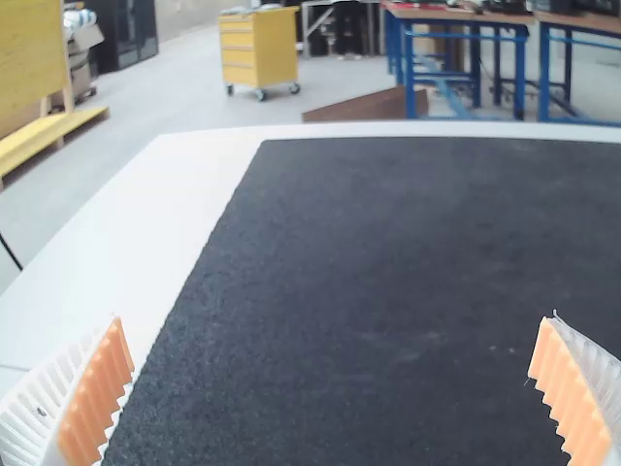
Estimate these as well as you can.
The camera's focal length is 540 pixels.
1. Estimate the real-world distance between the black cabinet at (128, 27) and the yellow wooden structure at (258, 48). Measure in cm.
267.4 centimeters.
